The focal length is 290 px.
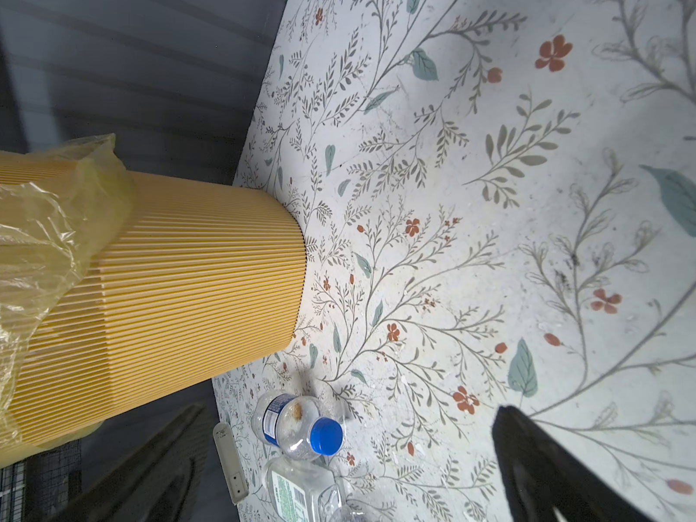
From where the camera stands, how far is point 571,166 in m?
0.151

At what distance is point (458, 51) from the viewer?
19.4 cm

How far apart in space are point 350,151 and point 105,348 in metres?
0.271

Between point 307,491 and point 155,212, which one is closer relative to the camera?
point 155,212

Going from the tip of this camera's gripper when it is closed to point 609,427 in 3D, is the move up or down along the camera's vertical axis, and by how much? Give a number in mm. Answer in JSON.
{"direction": "down", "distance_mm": 31}

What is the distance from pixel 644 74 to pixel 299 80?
32.2 centimetres

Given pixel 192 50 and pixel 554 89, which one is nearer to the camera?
pixel 554 89

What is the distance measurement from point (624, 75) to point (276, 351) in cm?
41.7

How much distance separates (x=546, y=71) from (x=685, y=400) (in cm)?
16.2

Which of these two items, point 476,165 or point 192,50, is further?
point 192,50

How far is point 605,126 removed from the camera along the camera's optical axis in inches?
5.48

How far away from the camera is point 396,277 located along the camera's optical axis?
25.4 cm

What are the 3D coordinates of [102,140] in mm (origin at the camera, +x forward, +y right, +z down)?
(300, -250, -116)

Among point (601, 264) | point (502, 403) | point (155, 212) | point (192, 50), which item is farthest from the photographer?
point (192, 50)

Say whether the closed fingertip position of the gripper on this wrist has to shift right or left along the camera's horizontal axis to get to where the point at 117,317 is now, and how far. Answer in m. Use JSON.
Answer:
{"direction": "left", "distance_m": 0.193}

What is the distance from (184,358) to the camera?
12.10 inches

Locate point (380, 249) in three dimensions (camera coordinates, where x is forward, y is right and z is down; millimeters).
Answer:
(267, 30, -10)

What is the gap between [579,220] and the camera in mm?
151

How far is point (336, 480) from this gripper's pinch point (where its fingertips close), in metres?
0.325

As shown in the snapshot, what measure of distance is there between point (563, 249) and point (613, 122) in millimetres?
61

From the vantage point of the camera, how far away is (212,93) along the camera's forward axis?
1.479ft

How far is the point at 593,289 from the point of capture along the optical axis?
0.148m

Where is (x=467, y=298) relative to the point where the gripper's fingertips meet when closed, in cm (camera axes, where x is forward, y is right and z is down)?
(10.8, 8.3, -2.4)

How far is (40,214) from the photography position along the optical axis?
8.00 inches

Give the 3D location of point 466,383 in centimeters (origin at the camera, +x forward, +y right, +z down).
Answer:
(21.0, 8.5, 8.2)

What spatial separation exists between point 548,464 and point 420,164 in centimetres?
19.5

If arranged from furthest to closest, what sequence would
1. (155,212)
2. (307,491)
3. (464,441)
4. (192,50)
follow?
(192,50)
(307,491)
(155,212)
(464,441)
